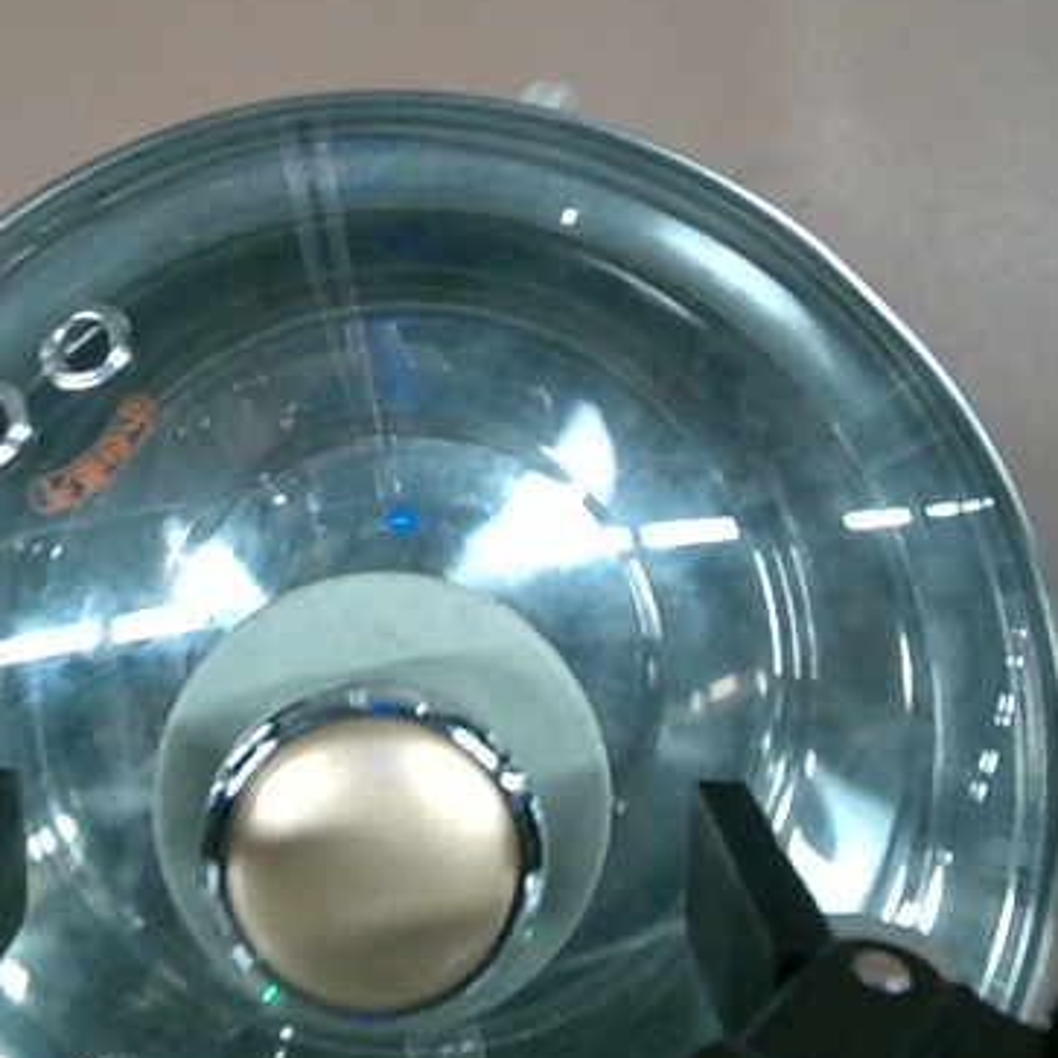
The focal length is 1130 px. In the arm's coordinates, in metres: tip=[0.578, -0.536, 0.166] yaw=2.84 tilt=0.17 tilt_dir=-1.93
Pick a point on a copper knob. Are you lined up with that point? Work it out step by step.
Copper knob: at (377, 843)
Going straight down, the gripper lands at: (357, 839)
Gap right in the picture ≈ 0.004 m
Gap up in the picture ≈ 0.008 m
Picture right, in the arm's axes = (cos(yaw), sin(yaw)) = (cos(2.84), sin(2.84)) = (-0.955, 0.297)
Picture up, in the arm's axes = (-sin(yaw), cos(yaw)) = (-0.297, -0.955)
Move = gap right · picture right + gap up · picture up = 0.004 · (-0.955, 0.297) + 0.008 · (-0.297, -0.955) = (-0.006, -0.006) m
Goal = tip + move = (0.578, -0.536) + (-0.006, -0.006) = (0.572, -0.542) m
Distance to move = √((-0.006)² + (-0.006)²) = 0.008 m
Lined up (within 0.02 m)? 0.008 < 0.02, so yes
